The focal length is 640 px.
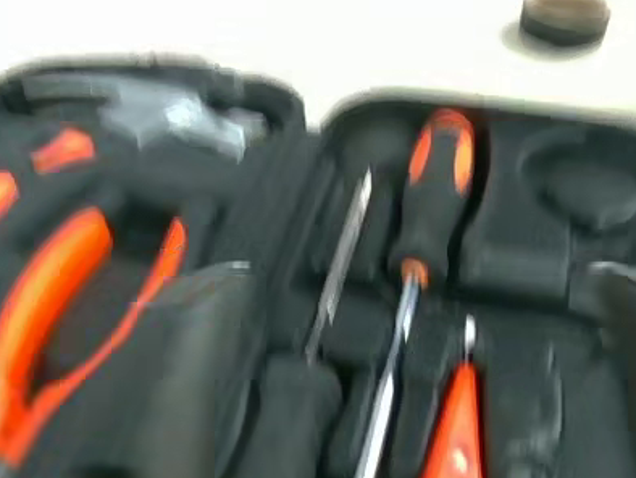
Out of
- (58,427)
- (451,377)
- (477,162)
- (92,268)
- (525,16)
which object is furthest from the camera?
(525,16)

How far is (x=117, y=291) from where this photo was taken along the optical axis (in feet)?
0.653

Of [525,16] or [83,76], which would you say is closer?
[83,76]

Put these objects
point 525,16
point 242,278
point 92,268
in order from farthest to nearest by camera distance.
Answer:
point 525,16
point 92,268
point 242,278

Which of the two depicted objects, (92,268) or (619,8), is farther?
(619,8)

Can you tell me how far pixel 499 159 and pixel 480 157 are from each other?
13 millimetres

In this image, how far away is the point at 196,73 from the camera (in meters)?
0.278

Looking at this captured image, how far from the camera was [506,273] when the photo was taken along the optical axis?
0.631 ft

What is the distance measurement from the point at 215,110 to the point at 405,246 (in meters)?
0.113

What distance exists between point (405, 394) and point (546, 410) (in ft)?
0.118

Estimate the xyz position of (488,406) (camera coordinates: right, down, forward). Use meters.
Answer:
(0.043, 0.043, 0.158)

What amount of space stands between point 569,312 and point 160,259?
0.128 metres

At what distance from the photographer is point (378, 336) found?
0.573 ft

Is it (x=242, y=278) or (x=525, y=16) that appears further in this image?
(x=525, y=16)

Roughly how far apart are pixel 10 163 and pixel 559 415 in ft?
0.652

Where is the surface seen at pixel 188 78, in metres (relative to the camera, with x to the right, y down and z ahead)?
(-0.055, -0.068, 0.278)

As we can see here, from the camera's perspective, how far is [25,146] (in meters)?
0.242

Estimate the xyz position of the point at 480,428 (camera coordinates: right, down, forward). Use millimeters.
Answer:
(41, 48, 157)

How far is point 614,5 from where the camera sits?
0.385 metres

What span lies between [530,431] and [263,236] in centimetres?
10.1

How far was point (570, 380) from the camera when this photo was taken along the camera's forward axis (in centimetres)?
17.2

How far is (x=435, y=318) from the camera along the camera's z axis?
0.592ft

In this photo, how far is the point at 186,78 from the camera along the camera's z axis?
278mm
